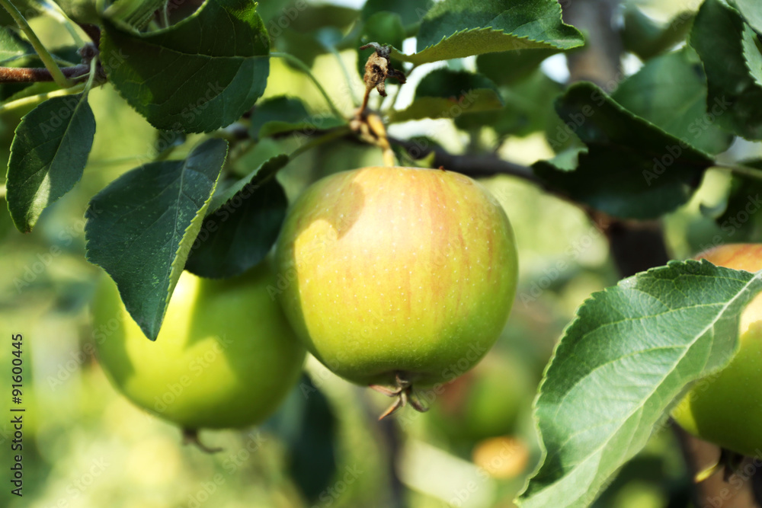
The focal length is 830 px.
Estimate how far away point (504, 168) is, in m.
0.331
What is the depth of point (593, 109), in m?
0.270
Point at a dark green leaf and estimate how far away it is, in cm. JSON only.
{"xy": [152, 228], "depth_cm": 23.3}
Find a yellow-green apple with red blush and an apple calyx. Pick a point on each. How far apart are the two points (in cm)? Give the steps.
Yellow-green apple with red blush: at (397, 274), depth ≈ 22.9 cm
Apple calyx: at (400, 395), depth ≈ 25.4 cm
Offset in the image plane ≈ 3.8 cm
Depth offset = 25.4 − 22.9 = 2.5 cm
Distance = √(offset in the image plane² + depth offset²) = √(3.8² + 2.5²) = 4.5 cm
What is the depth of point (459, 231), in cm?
23.7
